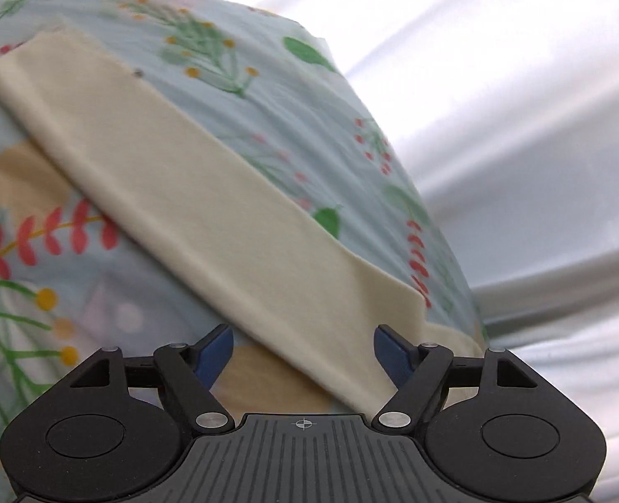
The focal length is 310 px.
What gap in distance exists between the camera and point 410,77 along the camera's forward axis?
1.183ft

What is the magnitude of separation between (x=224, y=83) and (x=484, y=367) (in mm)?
276

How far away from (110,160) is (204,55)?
0.520 feet

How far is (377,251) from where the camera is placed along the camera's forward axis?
0.287 meters

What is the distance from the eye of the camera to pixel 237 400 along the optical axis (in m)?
0.154

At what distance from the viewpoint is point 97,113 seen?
0.501 ft

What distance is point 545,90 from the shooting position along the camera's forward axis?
257 millimetres

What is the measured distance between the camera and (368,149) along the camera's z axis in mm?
337

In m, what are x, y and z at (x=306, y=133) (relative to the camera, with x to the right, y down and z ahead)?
(-0.003, -0.113, 0.283)

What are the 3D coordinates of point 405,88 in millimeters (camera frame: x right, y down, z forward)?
(134, -225, 374)

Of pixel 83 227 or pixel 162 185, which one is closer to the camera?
pixel 83 227

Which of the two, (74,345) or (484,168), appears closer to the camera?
(74,345)

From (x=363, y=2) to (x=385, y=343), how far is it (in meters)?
0.441

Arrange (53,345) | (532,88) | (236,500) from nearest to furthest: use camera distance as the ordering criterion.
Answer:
1. (236,500)
2. (53,345)
3. (532,88)

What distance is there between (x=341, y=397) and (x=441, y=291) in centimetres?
20.2

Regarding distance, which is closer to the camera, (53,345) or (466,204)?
(53,345)

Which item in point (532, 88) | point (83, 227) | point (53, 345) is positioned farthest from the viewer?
point (532, 88)

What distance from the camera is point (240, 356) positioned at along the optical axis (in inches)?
6.56

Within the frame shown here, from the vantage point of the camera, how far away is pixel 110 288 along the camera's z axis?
0.132 meters

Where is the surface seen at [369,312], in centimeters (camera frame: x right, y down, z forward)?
(4.9, 5.0, 24.7)

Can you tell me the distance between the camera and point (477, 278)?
41.8 cm

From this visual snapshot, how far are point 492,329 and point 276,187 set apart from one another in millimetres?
427

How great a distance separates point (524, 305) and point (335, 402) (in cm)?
35.8
